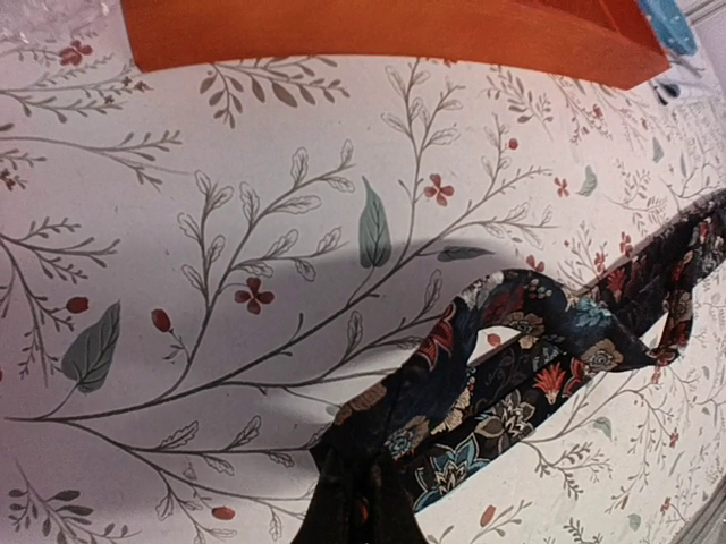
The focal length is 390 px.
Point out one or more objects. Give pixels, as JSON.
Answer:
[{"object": "tie", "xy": [511, 375]}]

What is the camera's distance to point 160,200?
0.397 ft

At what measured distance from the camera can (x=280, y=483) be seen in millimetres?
121

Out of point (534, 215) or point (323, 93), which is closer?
point (323, 93)

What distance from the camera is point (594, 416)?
0.587ft

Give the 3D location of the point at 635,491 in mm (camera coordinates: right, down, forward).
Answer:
(194, 157, 191)

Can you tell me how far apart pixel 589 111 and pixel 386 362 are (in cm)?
21.4

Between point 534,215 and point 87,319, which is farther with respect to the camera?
point 534,215

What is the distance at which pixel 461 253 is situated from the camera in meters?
0.159

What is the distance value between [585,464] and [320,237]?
191 millimetres

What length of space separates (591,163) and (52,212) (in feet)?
0.899

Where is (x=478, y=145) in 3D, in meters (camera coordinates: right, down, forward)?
(0.056, -0.057, 0.172)

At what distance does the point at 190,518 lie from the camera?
0.108m

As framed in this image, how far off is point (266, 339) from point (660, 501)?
1.075ft

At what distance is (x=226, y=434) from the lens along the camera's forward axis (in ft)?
0.387

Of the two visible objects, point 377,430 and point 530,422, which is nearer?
point 377,430

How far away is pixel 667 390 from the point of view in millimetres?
213

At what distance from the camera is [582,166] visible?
0.200 meters
